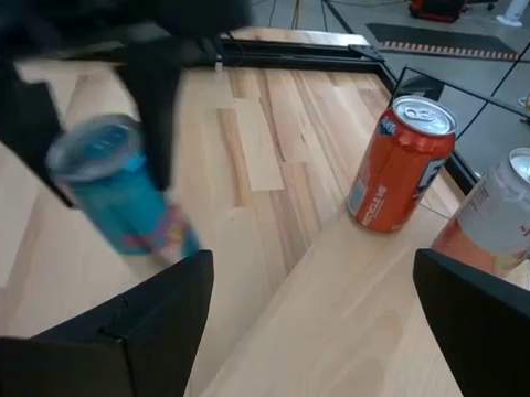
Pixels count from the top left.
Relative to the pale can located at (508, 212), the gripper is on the left.
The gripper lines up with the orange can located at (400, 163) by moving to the right.
